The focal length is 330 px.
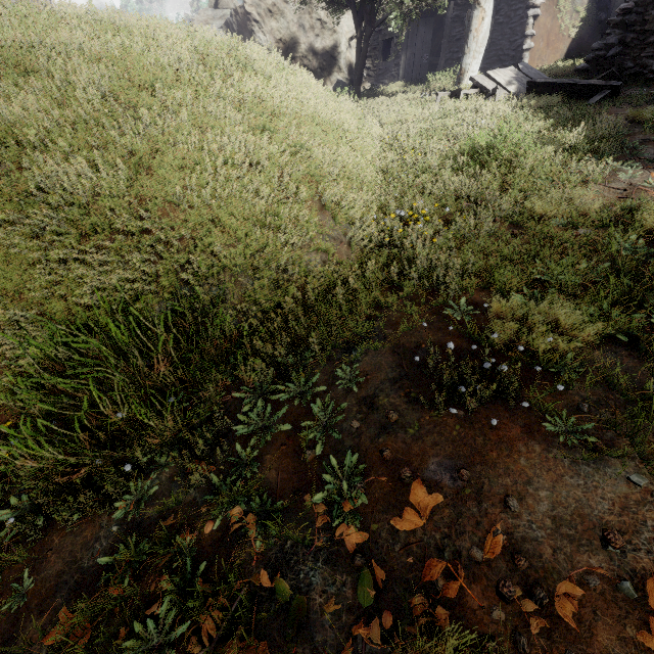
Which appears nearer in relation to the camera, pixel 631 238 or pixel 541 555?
pixel 541 555

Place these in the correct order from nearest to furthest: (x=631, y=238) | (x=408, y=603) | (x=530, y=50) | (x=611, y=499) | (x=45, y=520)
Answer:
(x=408, y=603)
(x=611, y=499)
(x=45, y=520)
(x=631, y=238)
(x=530, y=50)

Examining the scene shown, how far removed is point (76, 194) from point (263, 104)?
104 inches

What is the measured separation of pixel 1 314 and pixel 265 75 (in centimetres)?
510

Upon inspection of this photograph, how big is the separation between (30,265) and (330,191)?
8.78ft

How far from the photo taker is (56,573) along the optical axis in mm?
1619

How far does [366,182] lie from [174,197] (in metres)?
2.50

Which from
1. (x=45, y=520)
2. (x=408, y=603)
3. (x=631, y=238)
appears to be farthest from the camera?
(x=631, y=238)

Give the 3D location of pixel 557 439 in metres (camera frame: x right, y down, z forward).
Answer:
(1.11, 0.55, 1.58)

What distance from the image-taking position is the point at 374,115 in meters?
8.65

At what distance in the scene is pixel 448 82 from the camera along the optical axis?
444 inches

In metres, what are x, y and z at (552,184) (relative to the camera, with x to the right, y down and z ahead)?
(2.49, -1.57, 3.61)

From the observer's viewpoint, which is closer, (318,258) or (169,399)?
(169,399)

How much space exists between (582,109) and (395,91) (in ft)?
30.0

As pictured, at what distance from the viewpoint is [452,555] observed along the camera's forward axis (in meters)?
1.33

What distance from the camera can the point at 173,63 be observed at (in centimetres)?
359

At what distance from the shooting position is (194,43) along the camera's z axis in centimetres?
428

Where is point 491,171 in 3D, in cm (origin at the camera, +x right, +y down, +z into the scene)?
(206, -195, 410)

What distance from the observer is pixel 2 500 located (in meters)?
2.02

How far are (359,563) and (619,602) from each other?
0.91 m

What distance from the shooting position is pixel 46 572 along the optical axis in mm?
1634

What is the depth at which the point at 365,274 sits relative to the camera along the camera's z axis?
109 inches
